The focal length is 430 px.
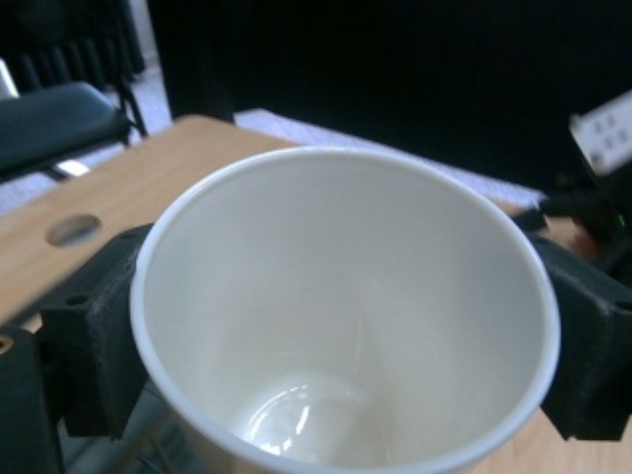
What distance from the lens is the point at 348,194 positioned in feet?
0.302

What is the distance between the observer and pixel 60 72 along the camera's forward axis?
5.750 ft

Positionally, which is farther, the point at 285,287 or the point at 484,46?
the point at 484,46

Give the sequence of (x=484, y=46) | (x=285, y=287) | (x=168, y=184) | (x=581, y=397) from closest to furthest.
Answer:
(x=581, y=397) < (x=285, y=287) < (x=168, y=184) < (x=484, y=46)

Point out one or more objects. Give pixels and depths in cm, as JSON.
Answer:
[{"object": "empty cup", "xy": [342, 307], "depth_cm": 10.7}]

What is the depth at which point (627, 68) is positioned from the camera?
882mm

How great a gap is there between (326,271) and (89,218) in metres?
0.363

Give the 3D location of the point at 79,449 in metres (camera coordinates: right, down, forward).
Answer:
(-0.129, 0.117, 0.224)

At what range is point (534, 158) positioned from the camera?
1.037 m

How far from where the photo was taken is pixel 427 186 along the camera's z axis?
8.6 centimetres

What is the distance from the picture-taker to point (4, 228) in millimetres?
380

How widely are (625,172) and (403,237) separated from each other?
24.0 centimetres

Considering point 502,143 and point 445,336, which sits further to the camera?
point 502,143

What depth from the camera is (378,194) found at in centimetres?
9.1

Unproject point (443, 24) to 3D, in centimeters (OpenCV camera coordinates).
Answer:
(29.1, -48.8, 100.0)

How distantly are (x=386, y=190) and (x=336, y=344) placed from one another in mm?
47

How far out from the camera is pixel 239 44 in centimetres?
128.5

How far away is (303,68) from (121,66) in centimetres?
52.2
